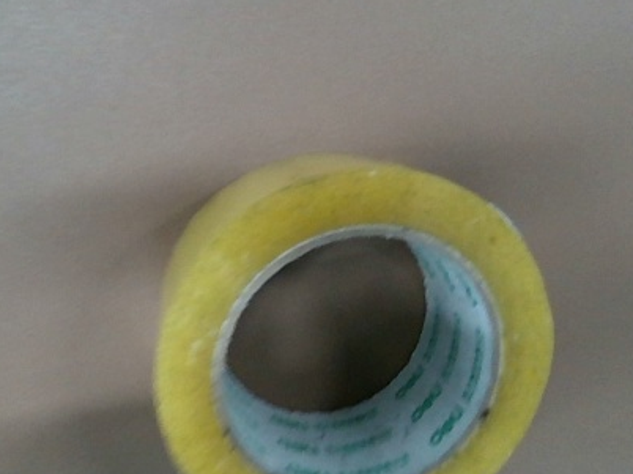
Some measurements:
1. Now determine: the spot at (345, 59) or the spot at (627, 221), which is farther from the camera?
The spot at (627, 221)
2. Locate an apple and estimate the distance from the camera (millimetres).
No apple in view
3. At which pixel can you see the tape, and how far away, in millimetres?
(200, 403), 150 mm
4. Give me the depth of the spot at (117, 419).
Roughly 197 mm
